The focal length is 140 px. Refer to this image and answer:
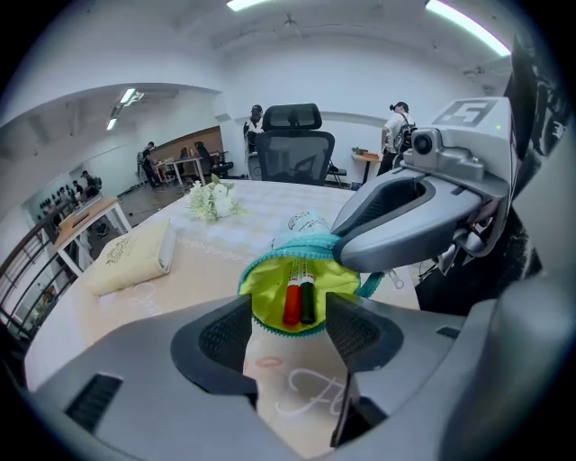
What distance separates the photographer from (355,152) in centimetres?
240.8

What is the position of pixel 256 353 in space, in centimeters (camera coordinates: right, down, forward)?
(-3.7, 15.3, 12.9)

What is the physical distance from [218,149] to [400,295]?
4.33m

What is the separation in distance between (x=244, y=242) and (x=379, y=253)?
0.854 feet

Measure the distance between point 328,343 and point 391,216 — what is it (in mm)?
164

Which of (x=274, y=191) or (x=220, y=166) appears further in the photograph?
(x=220, y=166)

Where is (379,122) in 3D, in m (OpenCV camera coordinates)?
(1.801, -2.100, 1.956)

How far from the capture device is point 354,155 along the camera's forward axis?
2.40 m

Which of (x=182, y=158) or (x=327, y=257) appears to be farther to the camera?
(x=182, y=158)

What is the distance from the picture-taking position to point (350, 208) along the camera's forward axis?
0.12 metres

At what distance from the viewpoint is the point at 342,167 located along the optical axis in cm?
269.6

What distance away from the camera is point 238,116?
2.61 meters

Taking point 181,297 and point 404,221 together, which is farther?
point 181,297

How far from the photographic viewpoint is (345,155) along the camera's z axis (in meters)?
2.54

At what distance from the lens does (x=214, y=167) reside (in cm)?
294.0

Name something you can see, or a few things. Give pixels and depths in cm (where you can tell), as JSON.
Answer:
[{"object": "black pen", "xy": [307, 301], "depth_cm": 10.5}, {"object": "teal pencil pouch", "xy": [301, 236]}]

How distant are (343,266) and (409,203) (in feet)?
0.25

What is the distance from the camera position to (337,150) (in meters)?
2.55
